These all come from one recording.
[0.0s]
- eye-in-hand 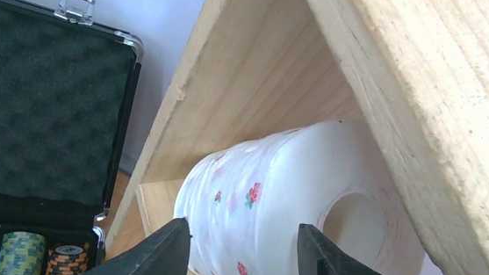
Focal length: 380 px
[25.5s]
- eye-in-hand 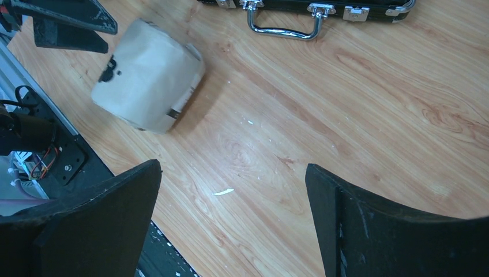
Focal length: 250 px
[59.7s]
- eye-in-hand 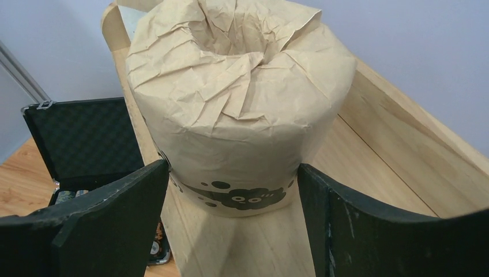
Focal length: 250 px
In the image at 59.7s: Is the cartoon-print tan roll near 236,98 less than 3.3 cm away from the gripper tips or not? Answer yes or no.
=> No
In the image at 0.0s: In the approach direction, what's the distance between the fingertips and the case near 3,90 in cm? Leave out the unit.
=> 18.9
